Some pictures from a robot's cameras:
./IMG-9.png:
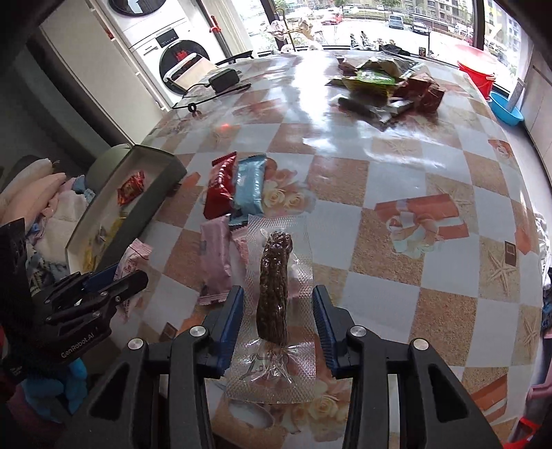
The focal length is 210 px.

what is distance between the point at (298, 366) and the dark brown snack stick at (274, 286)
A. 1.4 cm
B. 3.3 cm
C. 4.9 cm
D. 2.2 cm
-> C. 4.9 cm
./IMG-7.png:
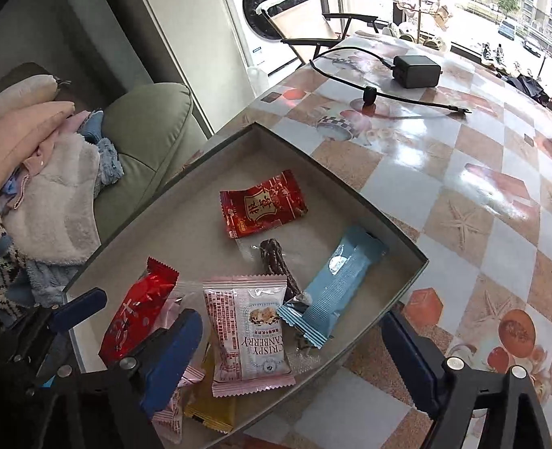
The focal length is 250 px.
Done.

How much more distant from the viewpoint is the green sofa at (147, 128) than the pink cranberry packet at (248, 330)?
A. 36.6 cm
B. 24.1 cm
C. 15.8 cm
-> A. 36.6 cm
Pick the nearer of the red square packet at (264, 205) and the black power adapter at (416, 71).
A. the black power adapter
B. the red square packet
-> B. the red square packet
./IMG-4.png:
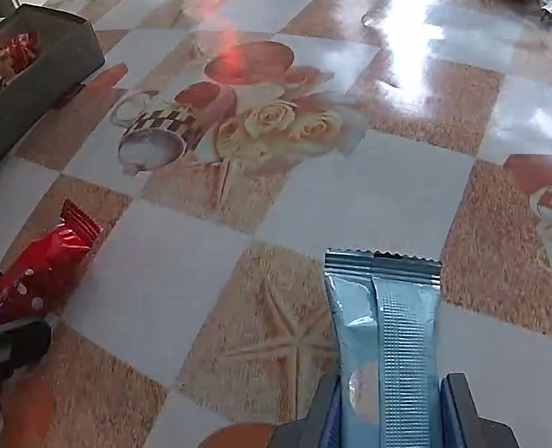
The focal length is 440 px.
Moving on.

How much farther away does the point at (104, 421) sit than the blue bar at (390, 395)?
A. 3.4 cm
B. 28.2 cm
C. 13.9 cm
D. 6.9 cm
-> A. 3.4 cm
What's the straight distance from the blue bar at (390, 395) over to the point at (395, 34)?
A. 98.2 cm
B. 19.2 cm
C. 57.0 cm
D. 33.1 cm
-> B. 19.2 cm
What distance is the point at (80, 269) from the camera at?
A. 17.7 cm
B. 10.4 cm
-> A. 17.7 cm
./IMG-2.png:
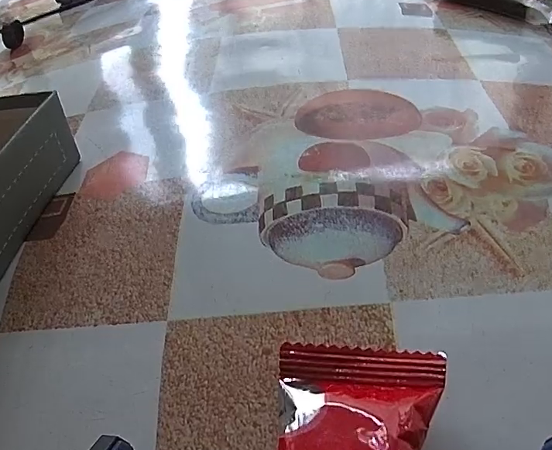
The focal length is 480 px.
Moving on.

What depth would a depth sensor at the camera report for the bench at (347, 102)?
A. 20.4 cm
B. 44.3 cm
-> A. 20.4 cm
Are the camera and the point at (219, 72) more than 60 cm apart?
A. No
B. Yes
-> A. No
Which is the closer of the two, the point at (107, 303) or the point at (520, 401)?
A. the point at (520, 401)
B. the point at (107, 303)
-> A. the point at (520, 401)
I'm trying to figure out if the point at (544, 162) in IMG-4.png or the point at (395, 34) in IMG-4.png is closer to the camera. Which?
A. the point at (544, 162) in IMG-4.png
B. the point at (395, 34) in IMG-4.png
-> A. the point at (544, 162) in IMG-4.png
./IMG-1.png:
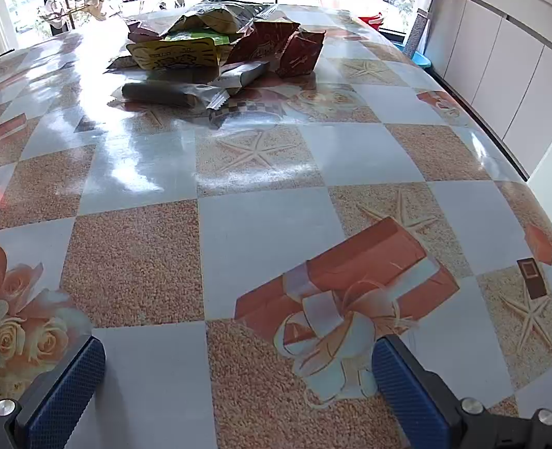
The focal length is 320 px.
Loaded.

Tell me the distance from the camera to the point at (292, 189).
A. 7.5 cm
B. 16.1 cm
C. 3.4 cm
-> B. 16.1 cm
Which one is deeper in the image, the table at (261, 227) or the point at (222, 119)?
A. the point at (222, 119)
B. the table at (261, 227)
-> A. the point at (222, 119)
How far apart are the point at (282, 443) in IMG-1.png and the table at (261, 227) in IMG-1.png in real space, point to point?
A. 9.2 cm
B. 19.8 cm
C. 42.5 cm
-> A. 9.2 cm
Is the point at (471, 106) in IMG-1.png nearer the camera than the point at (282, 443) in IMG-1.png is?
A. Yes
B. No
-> B. No
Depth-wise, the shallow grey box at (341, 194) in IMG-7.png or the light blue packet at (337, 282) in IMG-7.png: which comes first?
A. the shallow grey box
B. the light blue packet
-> B. the light blue packet
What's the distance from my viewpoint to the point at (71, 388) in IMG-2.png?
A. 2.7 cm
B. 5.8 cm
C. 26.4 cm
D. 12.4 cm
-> D. 12.4 cm
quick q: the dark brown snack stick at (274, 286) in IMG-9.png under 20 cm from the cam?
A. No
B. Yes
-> B. Yes
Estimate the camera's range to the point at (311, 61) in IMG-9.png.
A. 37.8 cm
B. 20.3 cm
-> A. 37.8 cm
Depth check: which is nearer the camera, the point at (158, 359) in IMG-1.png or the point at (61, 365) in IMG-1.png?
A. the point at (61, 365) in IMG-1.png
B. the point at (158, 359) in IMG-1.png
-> A. the point at (61, 365) in IMG-1.png
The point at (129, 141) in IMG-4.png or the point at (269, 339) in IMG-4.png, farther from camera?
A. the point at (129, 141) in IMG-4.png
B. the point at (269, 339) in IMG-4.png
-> A. the point at (129, 141) in IMG-4.png
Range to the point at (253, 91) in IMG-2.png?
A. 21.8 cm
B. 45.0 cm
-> A. 21.8 cm
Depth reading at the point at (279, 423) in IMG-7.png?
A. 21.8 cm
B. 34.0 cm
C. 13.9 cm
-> C. 13.9 cm
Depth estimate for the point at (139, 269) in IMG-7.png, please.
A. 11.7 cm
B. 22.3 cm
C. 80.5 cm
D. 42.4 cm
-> B. 22.3 cm
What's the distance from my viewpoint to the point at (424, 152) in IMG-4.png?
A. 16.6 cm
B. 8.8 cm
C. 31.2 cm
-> A. 16.6 cm
